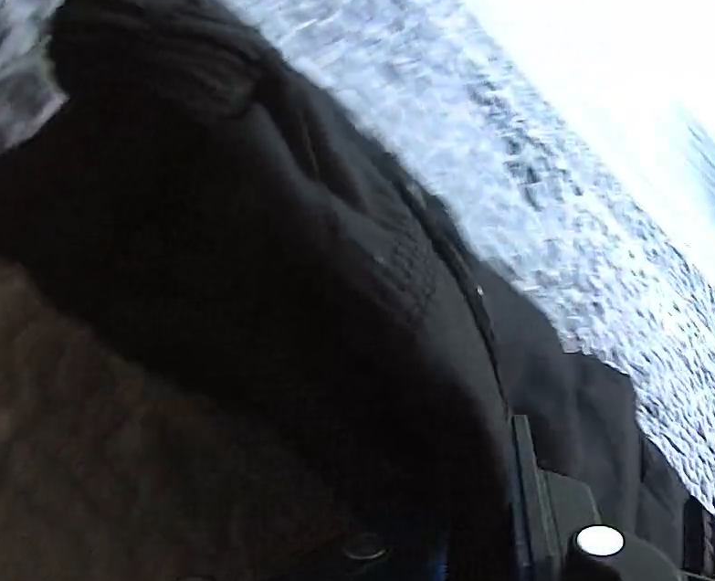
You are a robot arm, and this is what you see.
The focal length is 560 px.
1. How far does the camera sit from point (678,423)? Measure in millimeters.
Around 416 mm.
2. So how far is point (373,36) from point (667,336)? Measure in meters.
Around 0.41 m.
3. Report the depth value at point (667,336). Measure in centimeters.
Around 51 cm.
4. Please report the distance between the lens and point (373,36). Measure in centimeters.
Around 39 cm.
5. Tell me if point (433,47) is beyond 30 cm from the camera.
Yes.
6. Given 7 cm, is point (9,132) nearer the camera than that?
No.
